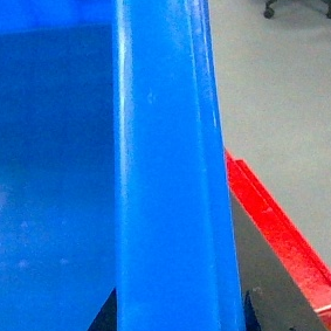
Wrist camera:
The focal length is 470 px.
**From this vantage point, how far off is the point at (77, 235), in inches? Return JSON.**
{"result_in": 9.3}

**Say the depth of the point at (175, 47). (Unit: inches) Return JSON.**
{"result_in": 3.5}

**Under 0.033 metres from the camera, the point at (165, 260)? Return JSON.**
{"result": false}

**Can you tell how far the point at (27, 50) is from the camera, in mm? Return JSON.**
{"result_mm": 267}

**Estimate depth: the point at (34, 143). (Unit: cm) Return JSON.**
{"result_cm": 25.9}

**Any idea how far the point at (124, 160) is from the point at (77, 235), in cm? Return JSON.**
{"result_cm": 16.7}

